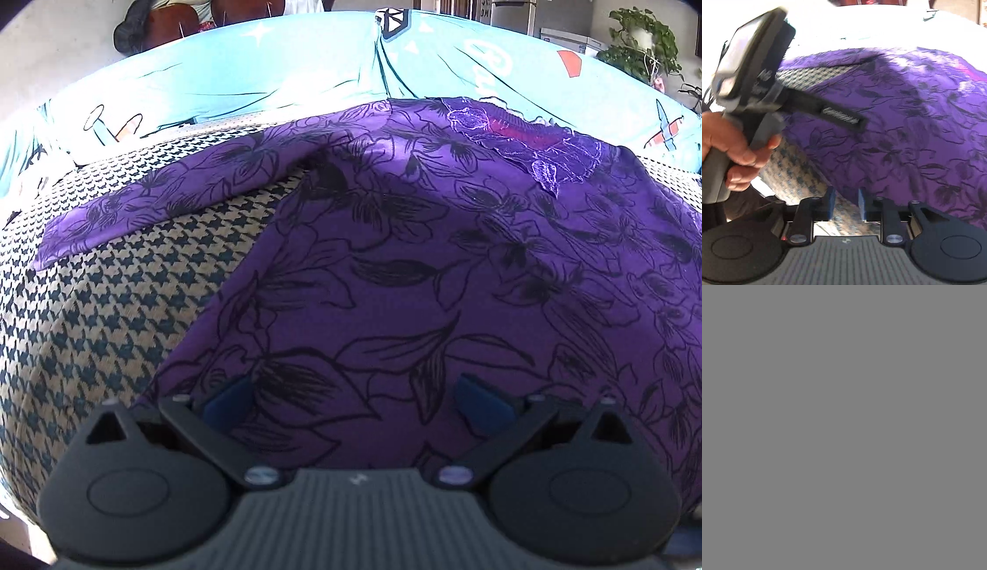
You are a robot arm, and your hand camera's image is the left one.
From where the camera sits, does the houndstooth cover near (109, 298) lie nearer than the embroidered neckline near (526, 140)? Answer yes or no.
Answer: yes
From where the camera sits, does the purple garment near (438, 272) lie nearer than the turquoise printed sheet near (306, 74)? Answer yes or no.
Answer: yes
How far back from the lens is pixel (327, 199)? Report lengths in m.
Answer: Roughly 0.248 metres.
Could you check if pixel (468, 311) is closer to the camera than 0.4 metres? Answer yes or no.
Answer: yes
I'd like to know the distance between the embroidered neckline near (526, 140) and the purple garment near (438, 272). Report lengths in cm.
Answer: Approximately 29.4 centimetres.
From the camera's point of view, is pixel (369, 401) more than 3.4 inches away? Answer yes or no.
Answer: yes
